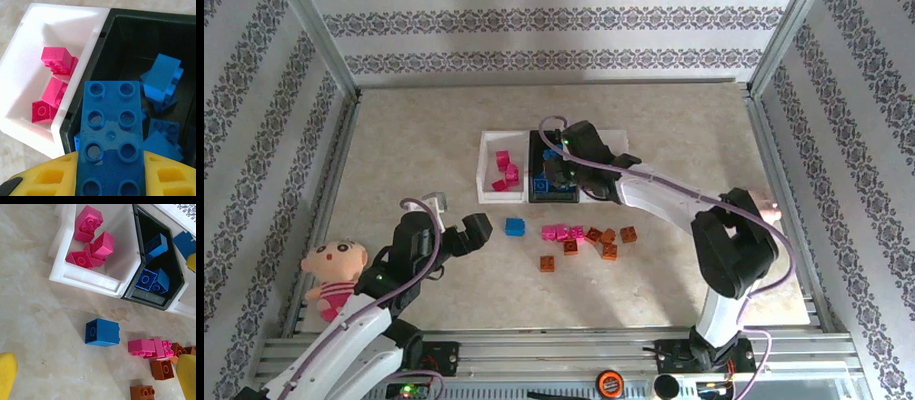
Q: Find the distance between the black rectangular tray @ (162, 20) and the camera. (in inches)
A: 5.9 in.
Q: Does point (21, 92) or the long blue studded plastic brick @ (111, 130) sit farther from the camera?
A: Point (21, 92).
Q: Tell me which of point (90, 106) and point (107, 66) sits nearer to the lens.
A: Point (90, 106).
Q: Is point (3, 67) farther from the camera than point (36, 57), or is it the other way around?
A: Point (36, 57).
Q: Find the distance between point (134, 173) and the camera. (in inches)
A: 2.7 in.
Q: Estimate how far the long blue studded plastic brick @ (111, 130) lies from the black rectangular tray @ (162, 20) in the physical scene. (in inches)
A: 5.0 in.
Q: the depth at point (109, 112)? (in inches)
A: 3.2 in.
Q: Estimate, in the real 3D scene, the distance from point (90, 106) to point (107, 66). (in inches)
A: 4.1 in.
